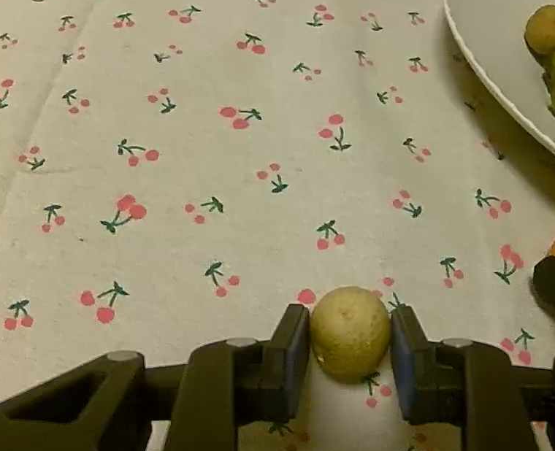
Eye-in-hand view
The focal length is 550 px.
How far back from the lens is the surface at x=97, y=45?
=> 9.7 inches
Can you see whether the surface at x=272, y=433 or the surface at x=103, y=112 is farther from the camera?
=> the surface at x=103, y=112
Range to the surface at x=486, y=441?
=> 2.7 inches
